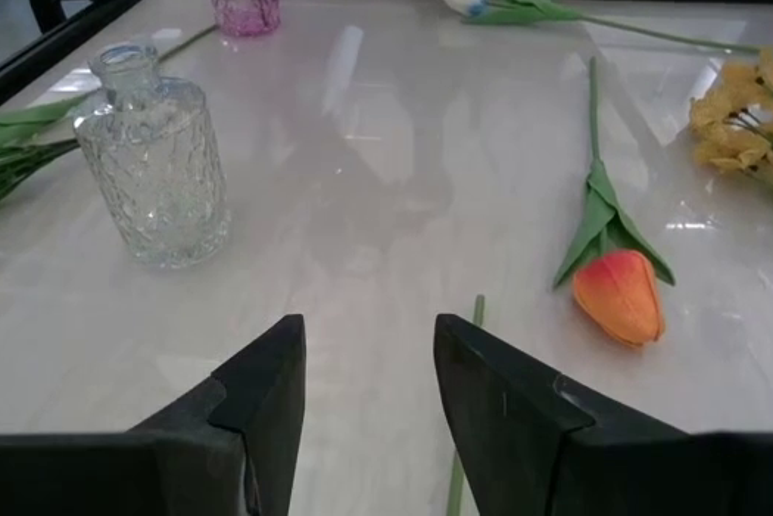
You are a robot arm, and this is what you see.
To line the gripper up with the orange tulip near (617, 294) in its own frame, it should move 4.7 inches to the right and 1.3 inches down.
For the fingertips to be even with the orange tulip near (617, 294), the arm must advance 3.8 inches.
